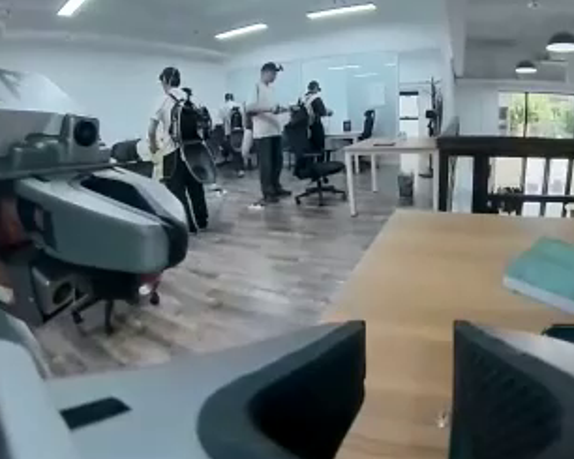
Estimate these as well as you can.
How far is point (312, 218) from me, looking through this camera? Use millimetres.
The estimated depth of point (312, 218) from the camera is 3221 millimetres.
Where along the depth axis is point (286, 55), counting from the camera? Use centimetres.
The depth of point (286, 55) is 538.8 centimetres.
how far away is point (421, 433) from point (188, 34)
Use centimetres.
Point (188, 34) and point (421, 433) sit about 723.2 centimetres from each other.
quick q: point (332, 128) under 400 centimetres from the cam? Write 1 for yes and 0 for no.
0
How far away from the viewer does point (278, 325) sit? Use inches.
In camera coordinates, point (278, 325) has a depth of 67.5 inches.
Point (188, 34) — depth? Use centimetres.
Point (188, 34) is at a depth of 558.1 centimetres.
